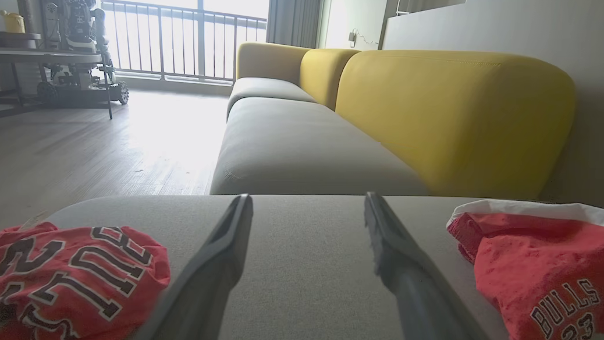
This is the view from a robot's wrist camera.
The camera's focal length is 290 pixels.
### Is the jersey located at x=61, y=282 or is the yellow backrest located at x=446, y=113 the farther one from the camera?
the yellow backrest

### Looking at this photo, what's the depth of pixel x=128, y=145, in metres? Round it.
1.5 m

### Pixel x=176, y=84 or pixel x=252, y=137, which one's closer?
pixel x=252, y=137

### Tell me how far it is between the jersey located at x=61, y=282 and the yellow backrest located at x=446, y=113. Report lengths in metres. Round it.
0.8 m

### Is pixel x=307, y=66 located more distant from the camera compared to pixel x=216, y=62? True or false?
false

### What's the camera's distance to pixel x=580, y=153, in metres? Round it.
0.7 m

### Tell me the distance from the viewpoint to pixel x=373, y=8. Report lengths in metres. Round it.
1.7 m

